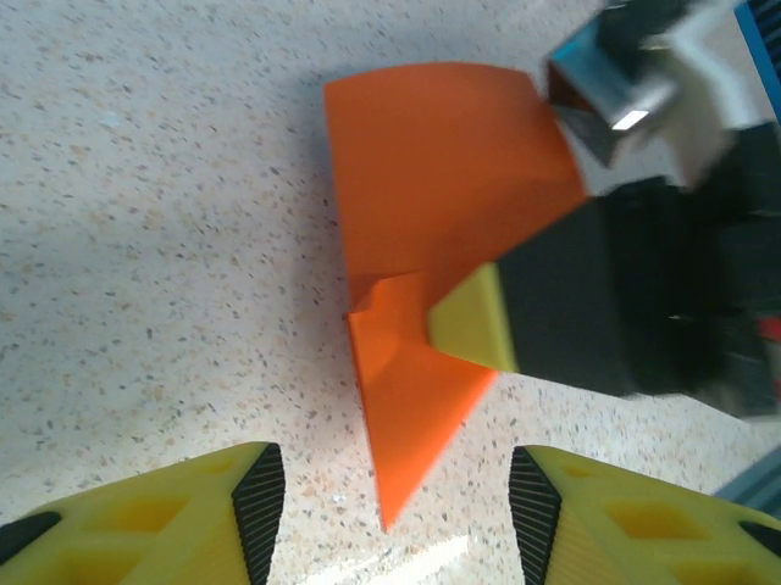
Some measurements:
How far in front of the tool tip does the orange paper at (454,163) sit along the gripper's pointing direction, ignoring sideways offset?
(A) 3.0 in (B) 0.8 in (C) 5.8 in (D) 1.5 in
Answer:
(C) 5.8 in
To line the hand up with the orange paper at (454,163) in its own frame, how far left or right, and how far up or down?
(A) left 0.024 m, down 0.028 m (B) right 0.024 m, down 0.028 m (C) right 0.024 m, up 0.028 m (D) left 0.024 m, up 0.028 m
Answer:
(C) right 0.024 m, up 0.028 m
